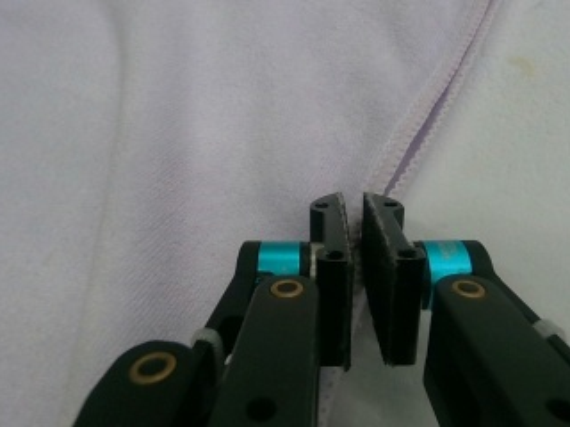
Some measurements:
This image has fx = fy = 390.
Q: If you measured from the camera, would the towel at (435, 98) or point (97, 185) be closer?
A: the towel at (435, 98)
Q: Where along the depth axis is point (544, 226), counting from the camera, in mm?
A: approximately 103 millimeters
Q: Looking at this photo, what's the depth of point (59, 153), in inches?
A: approximately 6.3 inches
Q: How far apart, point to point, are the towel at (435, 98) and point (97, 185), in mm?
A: approximately 121 millimeters
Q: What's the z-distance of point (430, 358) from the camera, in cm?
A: approximately 7.0 centimeters
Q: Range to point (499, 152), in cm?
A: approximately 11.7 centimeters
